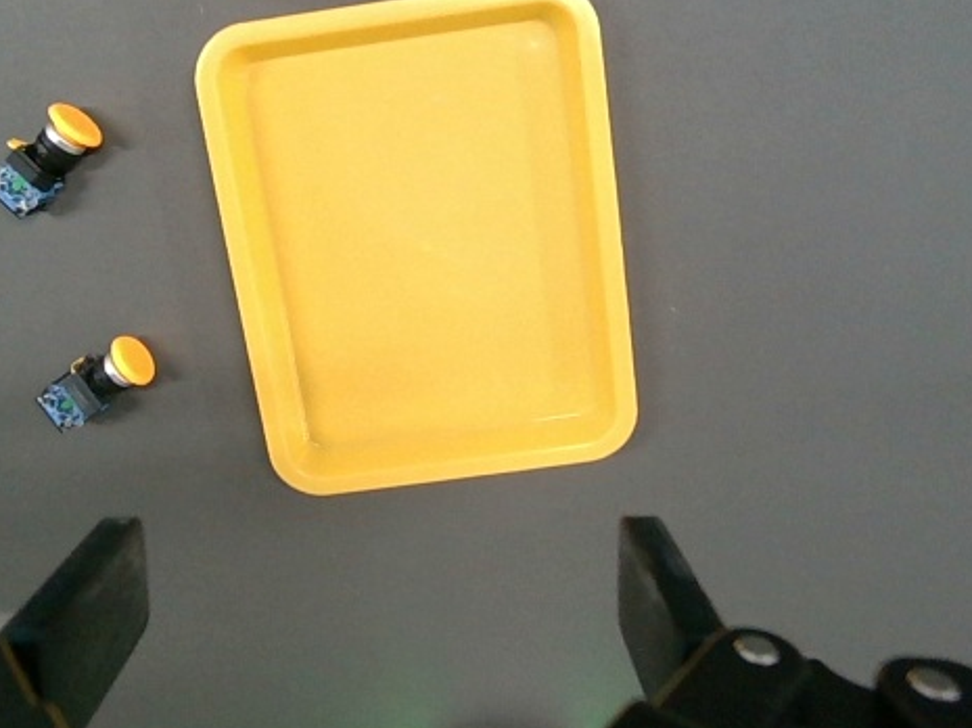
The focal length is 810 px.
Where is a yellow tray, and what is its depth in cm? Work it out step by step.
Pixel: (419, 231)
Opposite edges: (390, 1), (455, 480)
Apparent size = √((455 − 390)² + (480 − 1)²) = 483 px
Real size ≈ 33.4 cm
Distance = focal length × real size ÷ apparent size = 810 × 33.4 ÷ 483 = 56.0 cm
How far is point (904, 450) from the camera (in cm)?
60.1
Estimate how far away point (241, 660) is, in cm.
64.8
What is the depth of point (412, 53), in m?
0.547
